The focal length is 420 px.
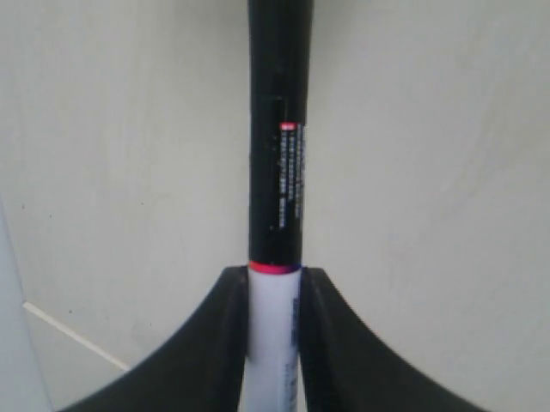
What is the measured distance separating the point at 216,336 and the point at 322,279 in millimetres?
36

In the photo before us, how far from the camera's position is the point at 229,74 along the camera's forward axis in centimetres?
17.9

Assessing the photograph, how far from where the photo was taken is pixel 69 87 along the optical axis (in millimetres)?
227

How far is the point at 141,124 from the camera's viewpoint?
21.5 centimetres

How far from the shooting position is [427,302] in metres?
0.186

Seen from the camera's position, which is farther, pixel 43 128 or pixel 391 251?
pixel 43 128

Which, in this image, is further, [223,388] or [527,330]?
[527,330]

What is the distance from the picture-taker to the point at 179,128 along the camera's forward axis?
0.673 feet

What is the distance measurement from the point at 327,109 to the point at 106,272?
20.8 centimetres

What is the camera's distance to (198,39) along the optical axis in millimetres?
178

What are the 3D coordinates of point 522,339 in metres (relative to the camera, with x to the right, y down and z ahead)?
(0.101, 0.062, 0.173)

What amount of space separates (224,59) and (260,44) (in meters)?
0.091

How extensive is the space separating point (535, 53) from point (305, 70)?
0.265 ft

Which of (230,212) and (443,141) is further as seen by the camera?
(230,212)

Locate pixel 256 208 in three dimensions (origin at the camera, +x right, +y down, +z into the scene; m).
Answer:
(-0.004, 0.005, 0.099)

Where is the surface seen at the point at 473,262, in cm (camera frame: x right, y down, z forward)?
(7.9, 3.0, 16.7)

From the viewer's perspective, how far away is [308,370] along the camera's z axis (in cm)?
9.6

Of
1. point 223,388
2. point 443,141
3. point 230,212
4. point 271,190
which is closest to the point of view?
point 223,388

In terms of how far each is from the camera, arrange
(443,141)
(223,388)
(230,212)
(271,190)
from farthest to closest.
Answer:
(230,212) > (443,141) > (271,190) > (223,388)

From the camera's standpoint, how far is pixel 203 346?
3.03 inches

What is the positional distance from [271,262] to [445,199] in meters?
0.091

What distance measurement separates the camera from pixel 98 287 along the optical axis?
30.8cm

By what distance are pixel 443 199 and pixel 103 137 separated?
0.176 meters
